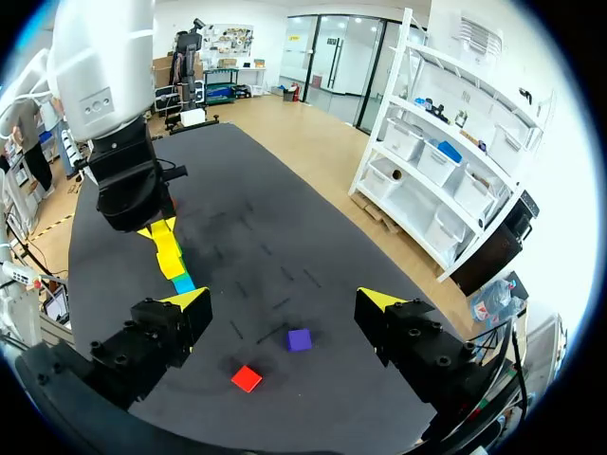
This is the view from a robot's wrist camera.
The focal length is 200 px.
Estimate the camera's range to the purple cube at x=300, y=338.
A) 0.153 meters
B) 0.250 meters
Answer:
B) 0.250 meters
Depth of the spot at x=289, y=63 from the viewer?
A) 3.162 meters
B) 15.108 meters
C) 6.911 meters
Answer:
A) 3.162 meters
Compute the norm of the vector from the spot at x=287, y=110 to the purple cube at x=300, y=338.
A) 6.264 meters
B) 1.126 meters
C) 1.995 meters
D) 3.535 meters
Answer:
D) 3.535 meters
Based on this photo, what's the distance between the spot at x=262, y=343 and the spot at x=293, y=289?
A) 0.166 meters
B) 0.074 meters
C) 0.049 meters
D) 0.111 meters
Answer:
D) 0.111 meters
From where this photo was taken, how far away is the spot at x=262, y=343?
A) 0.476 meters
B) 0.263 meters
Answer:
B) 0.263 meters
